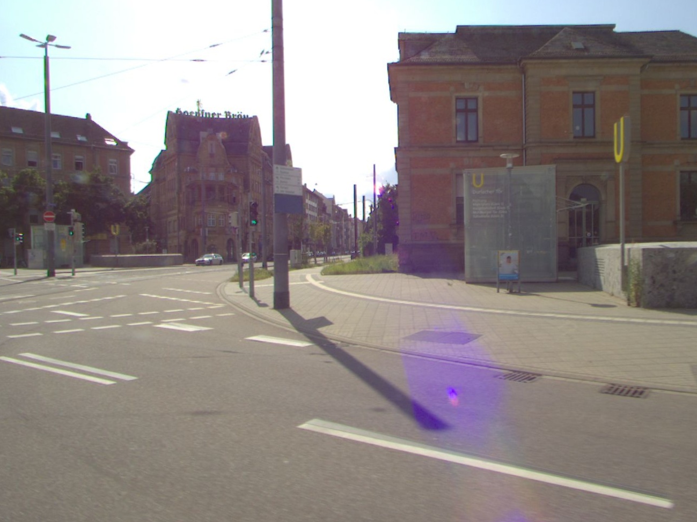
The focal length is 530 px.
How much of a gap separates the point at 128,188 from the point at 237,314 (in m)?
72.1

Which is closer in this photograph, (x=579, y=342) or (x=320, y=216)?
(x=579, y=342)

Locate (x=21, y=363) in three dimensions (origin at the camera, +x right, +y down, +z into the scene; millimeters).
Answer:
(-4472, 1364, 7848)

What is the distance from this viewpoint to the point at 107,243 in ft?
254

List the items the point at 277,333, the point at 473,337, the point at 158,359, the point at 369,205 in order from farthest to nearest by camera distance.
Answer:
1. the point at 369,205
2. the point at 277,333
3. the point at 473,337
4. the point at 158,359

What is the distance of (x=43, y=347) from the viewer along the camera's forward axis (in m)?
9.15

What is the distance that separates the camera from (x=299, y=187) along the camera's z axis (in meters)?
15.0

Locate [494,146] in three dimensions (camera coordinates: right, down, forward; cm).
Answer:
(801, -603, 2794)

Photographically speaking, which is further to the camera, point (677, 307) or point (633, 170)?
point (633, 170)

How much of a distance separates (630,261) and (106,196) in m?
66.7

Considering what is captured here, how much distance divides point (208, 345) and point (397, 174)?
68.0 feet

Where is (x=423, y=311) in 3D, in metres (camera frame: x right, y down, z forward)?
(1.84, 1.18, 12.68)

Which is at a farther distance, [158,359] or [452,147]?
[452,147]

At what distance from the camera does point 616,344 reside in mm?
8112

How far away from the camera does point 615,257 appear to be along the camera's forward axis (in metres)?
13.6

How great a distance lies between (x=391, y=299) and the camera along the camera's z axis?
15.4 metres

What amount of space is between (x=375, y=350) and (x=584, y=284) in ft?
39.8

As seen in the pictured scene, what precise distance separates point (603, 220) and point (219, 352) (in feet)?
79.1

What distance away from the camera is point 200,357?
8.22 metres

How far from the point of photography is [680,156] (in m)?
26.9

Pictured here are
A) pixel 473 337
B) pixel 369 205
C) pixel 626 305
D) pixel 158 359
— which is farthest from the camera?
pixel 369 205

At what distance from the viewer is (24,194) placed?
67903 millimetres

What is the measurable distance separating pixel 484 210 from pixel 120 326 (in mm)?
12994
